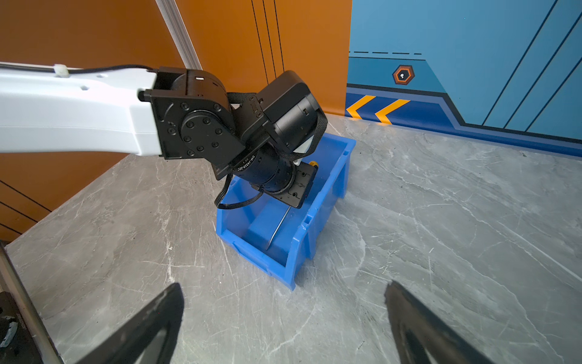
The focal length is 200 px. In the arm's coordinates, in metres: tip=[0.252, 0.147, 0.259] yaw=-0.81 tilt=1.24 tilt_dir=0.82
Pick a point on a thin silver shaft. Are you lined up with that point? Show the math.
Thin silver shaft: pixel (279, 225)
Where the gripper would land if it went straight down: (312, 352)
Offset right in the image ≈ -0.046 m
Offset up in the image ≈ 0.183 m
Image right, in the arm's axes = (cos(yaw), sin(yaw)) = (cos(-0.81), sin(-0.81)) = (0.689, -0.724)
Image up, in the arm's axes = (-sin(yaw), cos(yaw)) = (0.724, 0.689)
Move = offset right × image right + offset up × image up = -0.046 × (0.689, -0.724) + 0.183 × (0.724, 0.689) = (0.101, 0.159) m
Goal = tip + move = (0.252, 0.147) + (0.101, 0.159) = (0.353, 0.306) m
Distance to move = √(0.101² + 0.159²) = 0.188 m
Lined up (within 0.02 m)? 0.188 ≥ 0.02, so no
